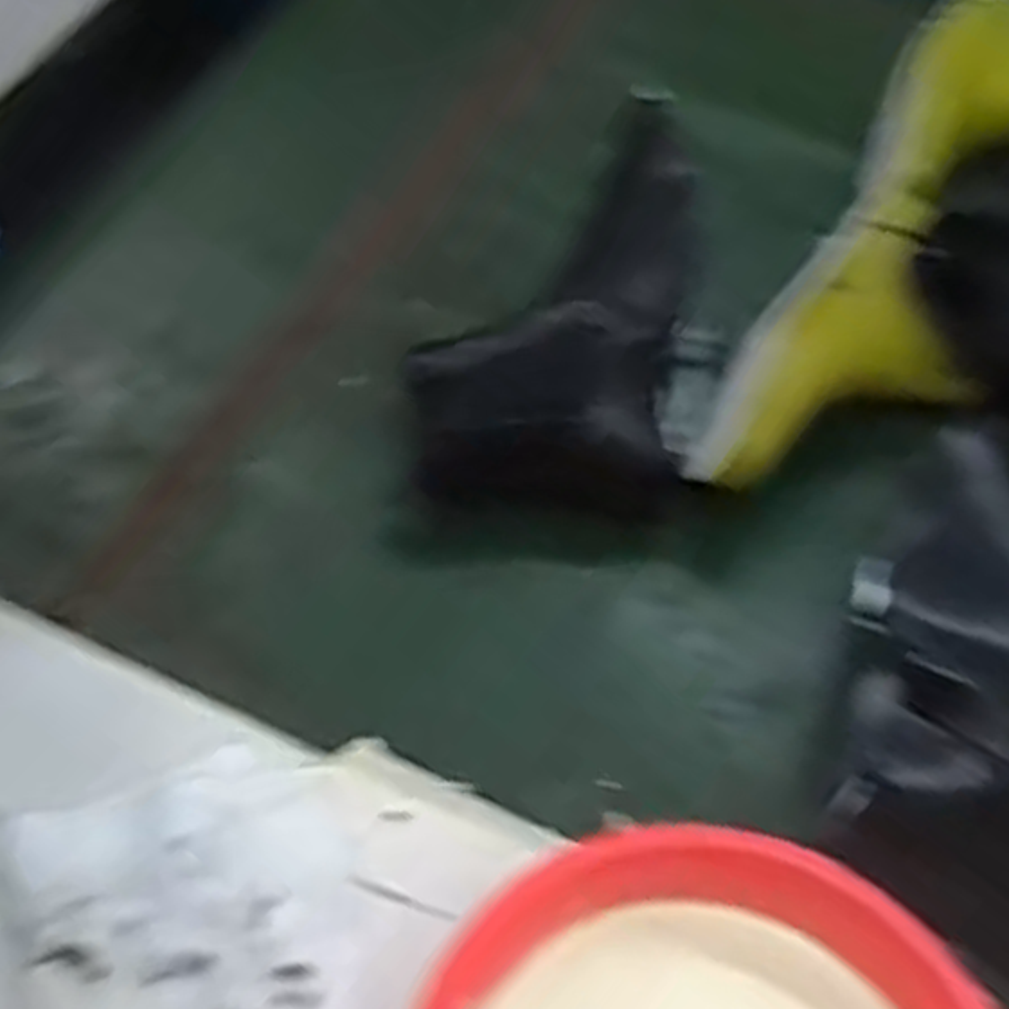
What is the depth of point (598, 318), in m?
0.66
